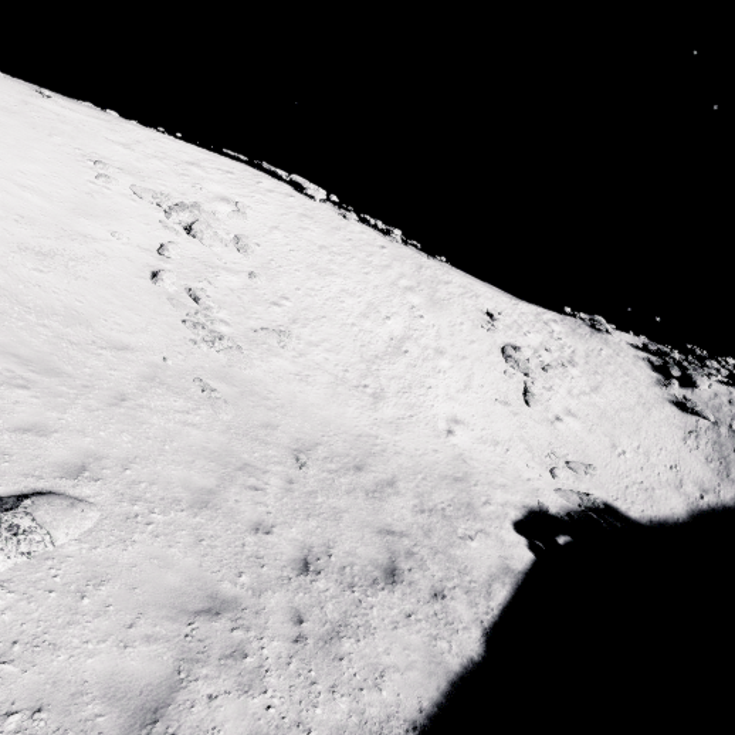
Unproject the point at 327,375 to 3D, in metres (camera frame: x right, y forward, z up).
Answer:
(-1.61, 17.96, -0.35)

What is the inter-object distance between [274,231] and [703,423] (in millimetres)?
28513

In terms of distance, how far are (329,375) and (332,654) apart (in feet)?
40.5

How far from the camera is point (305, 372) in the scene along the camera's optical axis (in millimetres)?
17059

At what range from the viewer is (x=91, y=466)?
7356 mm

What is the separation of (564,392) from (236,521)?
80.2ft

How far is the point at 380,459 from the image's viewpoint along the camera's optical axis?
47.7ft

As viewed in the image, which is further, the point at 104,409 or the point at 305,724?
the point at 104,409

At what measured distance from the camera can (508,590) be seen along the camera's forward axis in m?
11.1

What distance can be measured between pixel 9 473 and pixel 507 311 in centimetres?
3249

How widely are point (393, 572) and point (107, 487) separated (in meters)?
5.85

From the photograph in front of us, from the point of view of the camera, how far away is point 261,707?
4.99 meters

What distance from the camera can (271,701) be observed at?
513cm

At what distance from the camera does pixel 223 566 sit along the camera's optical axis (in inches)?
273

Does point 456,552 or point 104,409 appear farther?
point 456,552

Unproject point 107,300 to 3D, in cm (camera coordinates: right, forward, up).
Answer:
(-730, 1274, 186)

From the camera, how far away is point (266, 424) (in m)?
12.4

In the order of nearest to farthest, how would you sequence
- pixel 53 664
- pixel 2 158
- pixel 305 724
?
1. pixel 53 664
2. pixel 305 724
3. pixel 2 158

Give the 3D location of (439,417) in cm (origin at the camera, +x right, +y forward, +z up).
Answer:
(317, 2008, -227)

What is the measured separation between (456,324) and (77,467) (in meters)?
24.7

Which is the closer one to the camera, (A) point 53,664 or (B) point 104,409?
(A) point 53,664

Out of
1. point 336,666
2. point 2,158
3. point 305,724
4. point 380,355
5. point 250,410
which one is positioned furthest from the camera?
point 380,355

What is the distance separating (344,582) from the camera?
8.33m
